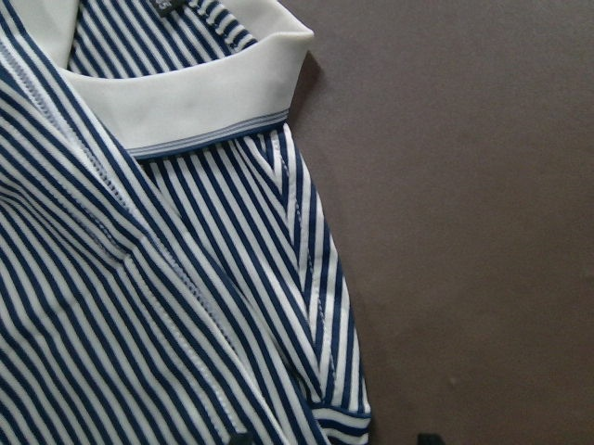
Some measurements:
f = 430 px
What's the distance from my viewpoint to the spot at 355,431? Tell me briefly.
Roughly 154mm.
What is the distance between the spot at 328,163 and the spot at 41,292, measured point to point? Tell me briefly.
125mm or so.
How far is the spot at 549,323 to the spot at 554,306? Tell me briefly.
6mm or so.
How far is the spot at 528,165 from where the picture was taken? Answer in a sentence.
That's 168mm.
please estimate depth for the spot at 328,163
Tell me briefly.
About 178mm from the camera.
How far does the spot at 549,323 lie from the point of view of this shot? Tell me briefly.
About 157mm from the camera.
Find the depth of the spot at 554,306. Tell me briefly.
Around 157mm.
